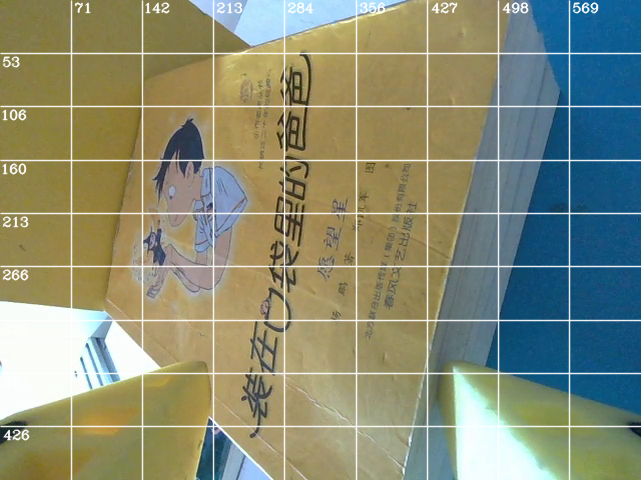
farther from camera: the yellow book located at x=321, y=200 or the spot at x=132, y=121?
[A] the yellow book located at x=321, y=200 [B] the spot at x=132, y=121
B

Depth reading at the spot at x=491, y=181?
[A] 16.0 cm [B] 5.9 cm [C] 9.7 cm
C

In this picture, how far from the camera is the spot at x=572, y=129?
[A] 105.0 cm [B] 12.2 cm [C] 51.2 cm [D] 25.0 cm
B

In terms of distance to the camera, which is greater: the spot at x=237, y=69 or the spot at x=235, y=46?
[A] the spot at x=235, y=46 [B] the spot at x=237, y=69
A

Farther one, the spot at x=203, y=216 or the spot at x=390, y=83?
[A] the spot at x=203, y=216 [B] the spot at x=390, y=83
A

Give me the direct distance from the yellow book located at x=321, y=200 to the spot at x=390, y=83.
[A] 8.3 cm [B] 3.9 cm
B

